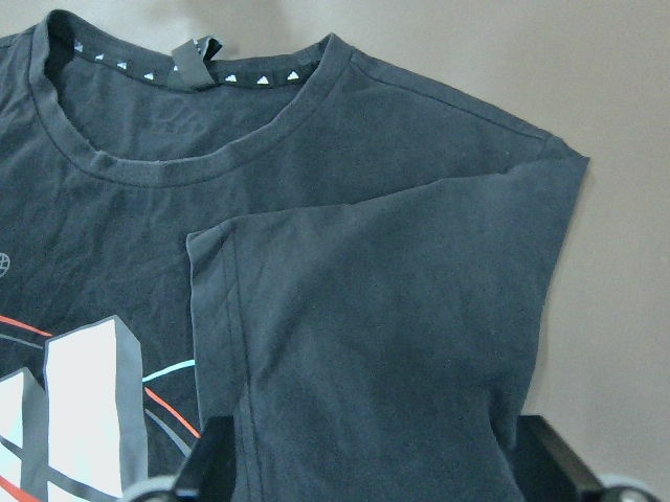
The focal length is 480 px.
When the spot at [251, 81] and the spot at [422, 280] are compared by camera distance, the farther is the spot at [251, 81].
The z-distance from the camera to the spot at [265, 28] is 31 centimetres.
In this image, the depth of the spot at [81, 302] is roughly 24 centimetres.
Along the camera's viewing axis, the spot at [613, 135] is 26 centimetres out.
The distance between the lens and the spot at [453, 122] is 26 centimetres.
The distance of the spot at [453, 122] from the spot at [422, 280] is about 9 centimetres.
